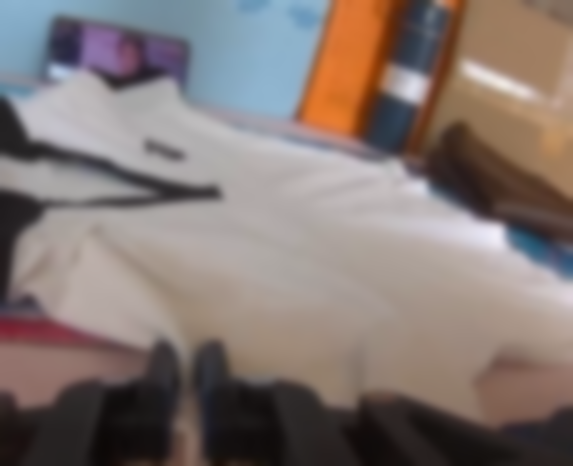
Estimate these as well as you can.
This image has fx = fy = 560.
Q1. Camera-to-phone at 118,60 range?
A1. 55.4 centimetres

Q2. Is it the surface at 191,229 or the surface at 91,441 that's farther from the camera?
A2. The surface at 191,229

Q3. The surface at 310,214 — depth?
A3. 34.8 centimetres

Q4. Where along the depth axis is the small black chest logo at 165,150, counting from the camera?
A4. 38.2 centimetres

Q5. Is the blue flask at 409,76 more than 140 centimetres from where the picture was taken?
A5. No

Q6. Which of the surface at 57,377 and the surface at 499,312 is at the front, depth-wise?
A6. The surface at 57,377

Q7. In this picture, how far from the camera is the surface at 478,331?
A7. 26.8 centimetres

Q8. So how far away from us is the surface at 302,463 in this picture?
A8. 7.5 centimetres

